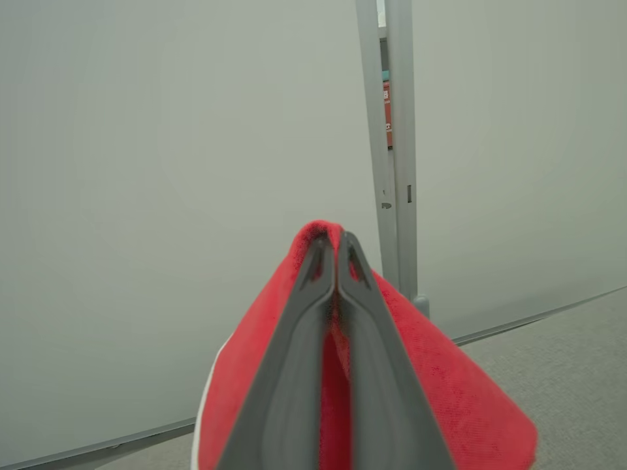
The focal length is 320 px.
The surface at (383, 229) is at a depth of 23.2in.
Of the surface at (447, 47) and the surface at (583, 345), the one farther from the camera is the surface at (447, 47).
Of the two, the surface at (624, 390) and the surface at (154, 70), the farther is the surface at (154, 70).
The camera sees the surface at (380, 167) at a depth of 21.1in.
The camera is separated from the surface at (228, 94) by 17.7in.
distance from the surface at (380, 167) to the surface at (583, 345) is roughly 14.9in
